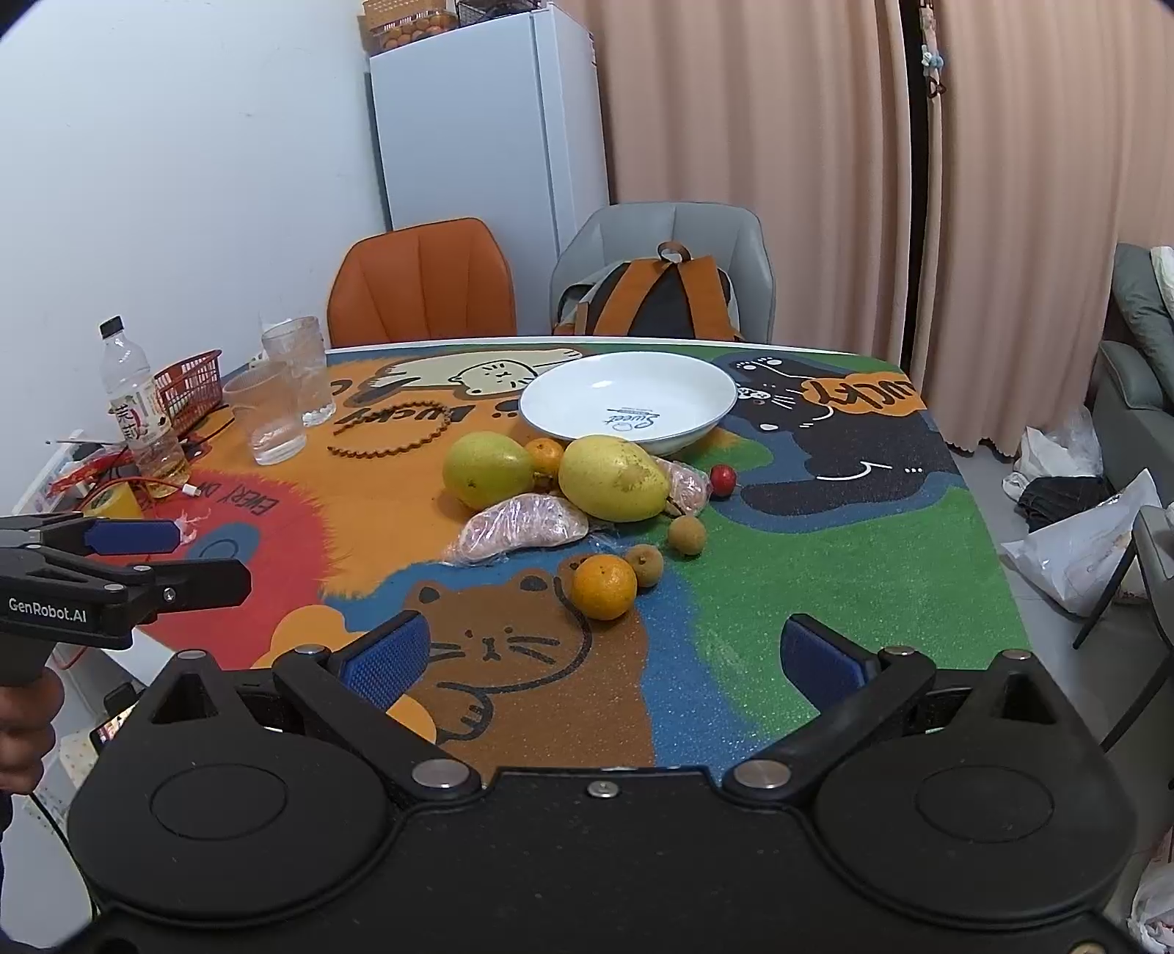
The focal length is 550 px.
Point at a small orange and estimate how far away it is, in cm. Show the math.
Location: (605, 581)
Endpoints: (571, 585), (636, 590)
Apparent span = √((636 − 571)² + (590 − 585)²) = 65 px
Physical span ≈ 3.9 cm
Depth = focal length × physical span / apparent span = 550 × 3.9 / 65 = 33.0 cm
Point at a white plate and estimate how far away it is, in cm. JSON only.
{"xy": [662, 402], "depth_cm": 56.0}
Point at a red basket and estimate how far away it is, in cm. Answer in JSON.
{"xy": [189, 385], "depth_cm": 69.5}
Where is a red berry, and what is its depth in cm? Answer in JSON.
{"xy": [723, 478], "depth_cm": 41.9}
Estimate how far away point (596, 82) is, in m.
1.397
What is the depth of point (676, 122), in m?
1.441
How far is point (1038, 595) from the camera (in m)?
1.171
